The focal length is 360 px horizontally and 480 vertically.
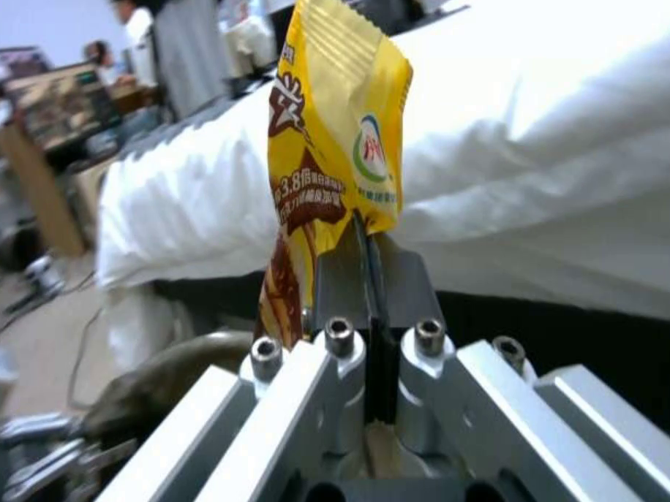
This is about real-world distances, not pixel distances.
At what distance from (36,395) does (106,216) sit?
0.730 meters

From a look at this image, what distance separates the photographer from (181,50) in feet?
4.501

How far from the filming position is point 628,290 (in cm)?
34.2

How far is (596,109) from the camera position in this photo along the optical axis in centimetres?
27.0

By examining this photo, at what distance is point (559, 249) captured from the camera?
353mm

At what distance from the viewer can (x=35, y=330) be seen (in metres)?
1.709

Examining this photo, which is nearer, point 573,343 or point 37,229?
point 573,343

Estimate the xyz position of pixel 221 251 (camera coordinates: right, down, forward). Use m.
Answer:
(-0.204, 0.001, 0.658)

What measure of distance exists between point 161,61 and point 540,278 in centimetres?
144.1

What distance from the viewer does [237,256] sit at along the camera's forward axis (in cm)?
64.4

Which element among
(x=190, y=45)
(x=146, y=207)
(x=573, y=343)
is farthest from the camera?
(x=190, y=45)

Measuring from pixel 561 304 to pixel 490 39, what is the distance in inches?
9.05

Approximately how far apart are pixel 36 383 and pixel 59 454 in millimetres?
1422

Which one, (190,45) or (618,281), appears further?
(190,45)

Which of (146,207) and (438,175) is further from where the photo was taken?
(146,207)

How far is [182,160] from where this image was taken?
2.219ft

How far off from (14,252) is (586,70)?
3.374m

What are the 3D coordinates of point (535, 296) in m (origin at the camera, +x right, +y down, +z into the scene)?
(0.228, 0.039, 0.404)

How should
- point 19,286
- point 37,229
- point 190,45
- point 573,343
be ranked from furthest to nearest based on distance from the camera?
point 37,229 → point 19,286 → point 190,45 → point 573,343

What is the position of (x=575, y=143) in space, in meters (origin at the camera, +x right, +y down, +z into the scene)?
(0.191, -0.064, 0.281)

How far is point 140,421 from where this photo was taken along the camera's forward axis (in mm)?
290

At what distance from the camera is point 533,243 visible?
1.176 feet

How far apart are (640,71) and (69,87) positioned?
2.640 m
